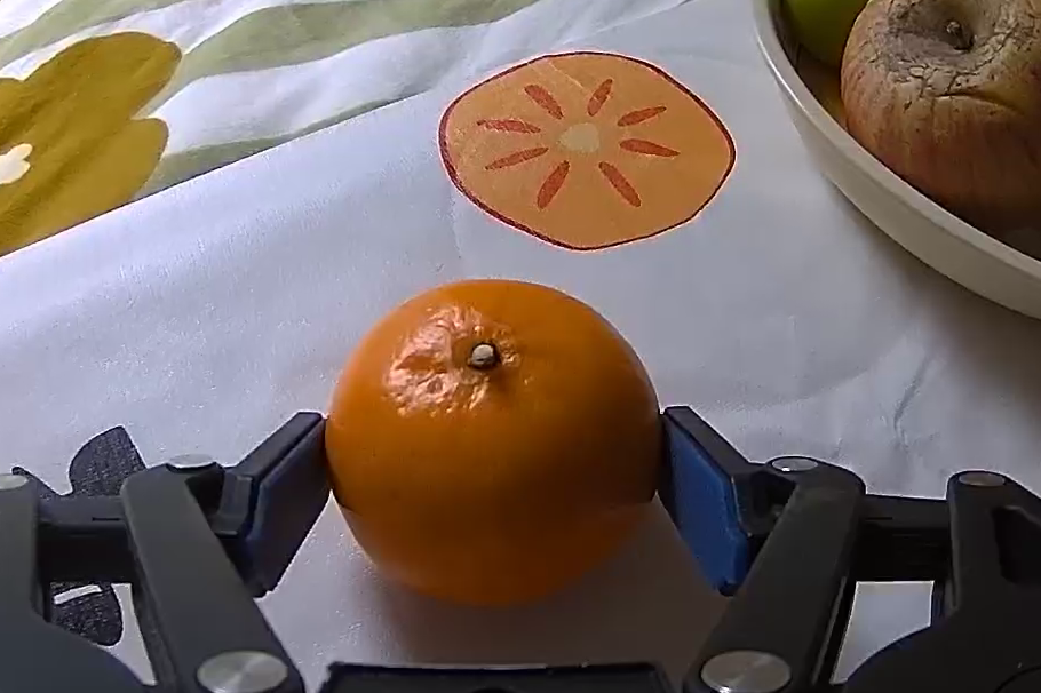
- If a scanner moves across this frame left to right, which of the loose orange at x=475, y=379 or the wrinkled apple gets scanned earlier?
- the loose orange
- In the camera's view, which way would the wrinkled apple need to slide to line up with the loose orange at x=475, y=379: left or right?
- left
